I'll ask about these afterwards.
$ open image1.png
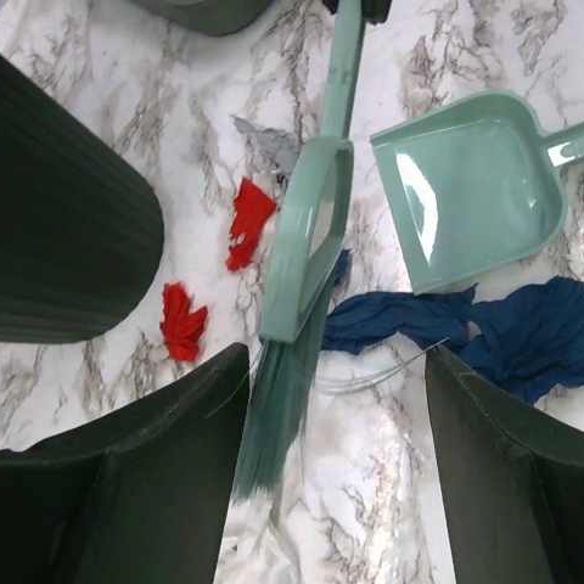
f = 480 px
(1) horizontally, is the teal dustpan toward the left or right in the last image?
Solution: right
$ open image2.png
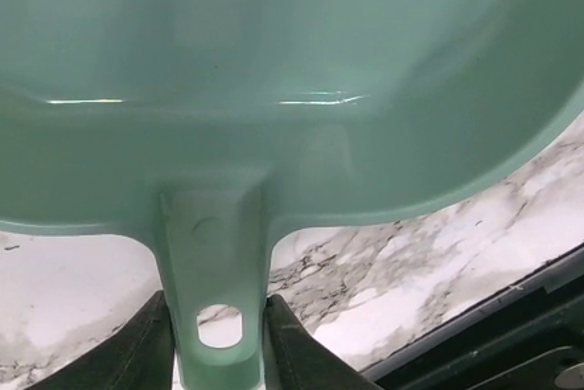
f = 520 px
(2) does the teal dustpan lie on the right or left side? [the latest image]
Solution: left
